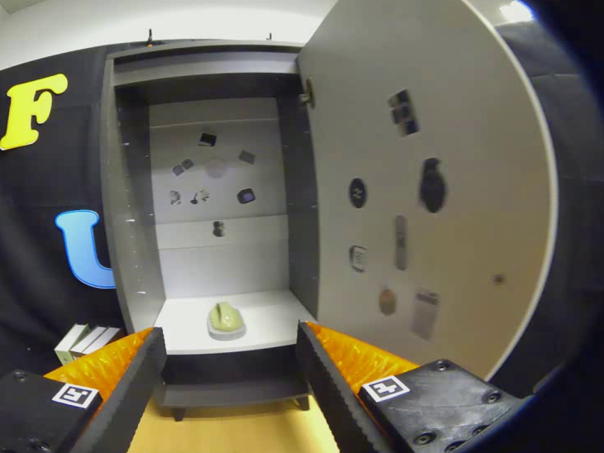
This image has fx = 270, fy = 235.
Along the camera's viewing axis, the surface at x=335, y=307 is 16.5 in out.
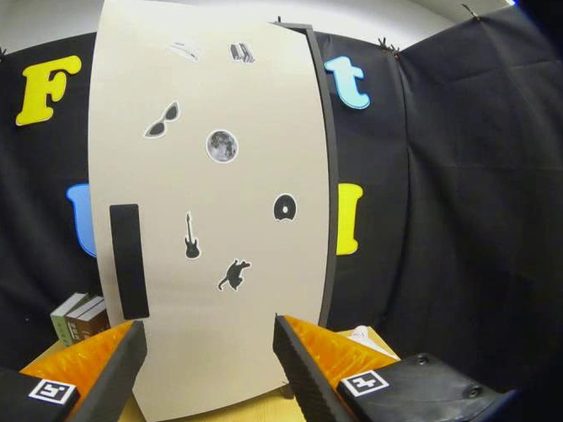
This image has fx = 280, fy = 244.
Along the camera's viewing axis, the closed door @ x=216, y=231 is 12.6 in out.
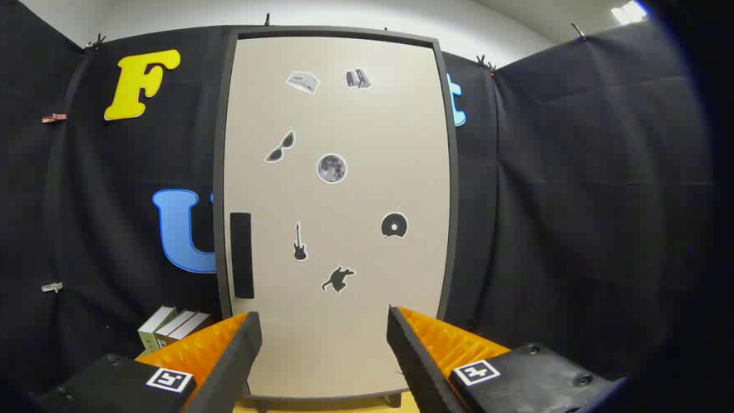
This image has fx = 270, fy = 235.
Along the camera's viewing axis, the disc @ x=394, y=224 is 16.5 in out.
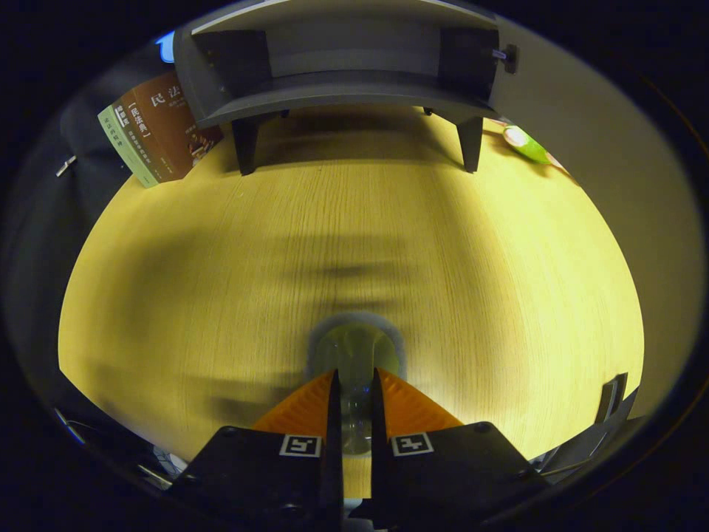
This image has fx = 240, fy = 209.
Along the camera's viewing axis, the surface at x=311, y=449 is 2.3 in out.
